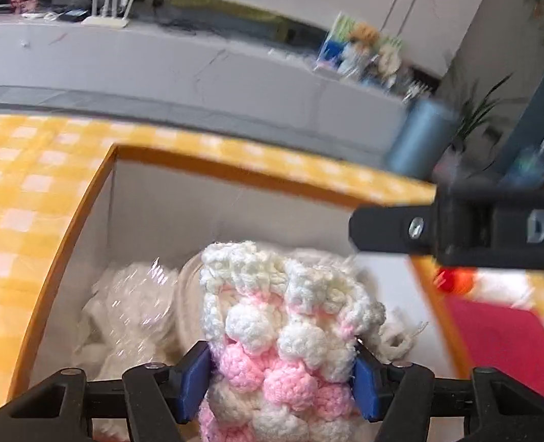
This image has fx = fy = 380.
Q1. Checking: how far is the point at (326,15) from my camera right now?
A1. 168.9 cm.

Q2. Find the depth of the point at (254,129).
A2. Looks like 164.2 cm.

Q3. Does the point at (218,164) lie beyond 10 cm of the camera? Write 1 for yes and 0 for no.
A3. 1

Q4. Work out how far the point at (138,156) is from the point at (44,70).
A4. Roughly 159.3 cm in a straight line.

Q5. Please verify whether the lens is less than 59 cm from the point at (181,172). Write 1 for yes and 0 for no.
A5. 1

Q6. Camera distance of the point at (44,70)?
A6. About 137.8 cm from the camera.

